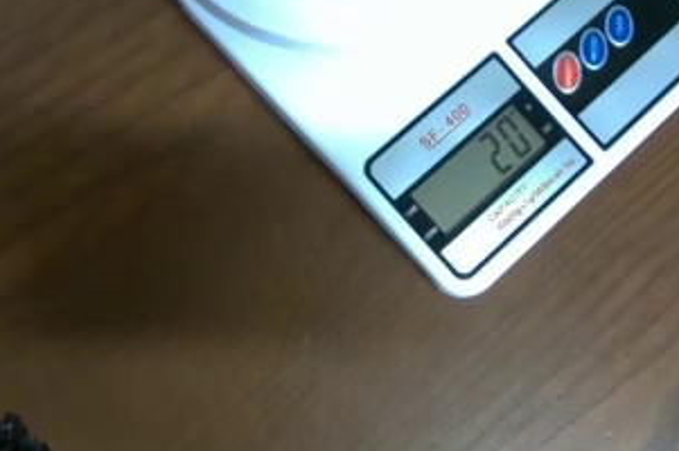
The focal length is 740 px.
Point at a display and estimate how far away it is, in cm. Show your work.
Pixel: (497, 154)
Edge pixels: (429, 213), (529, 125)
Size in pixels = √((529 - 429)² + (213 - 125)²) = 133 px
Physical size ≈ 5.0 cm
Depth = focal length · physical size / size in pixels = 740 · 5.0 / 133 = 27.8 cm
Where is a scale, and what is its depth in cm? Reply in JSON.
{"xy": [472, 75], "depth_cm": 27.1}
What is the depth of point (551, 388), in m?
0.27
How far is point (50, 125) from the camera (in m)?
0.28
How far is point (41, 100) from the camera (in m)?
0.28
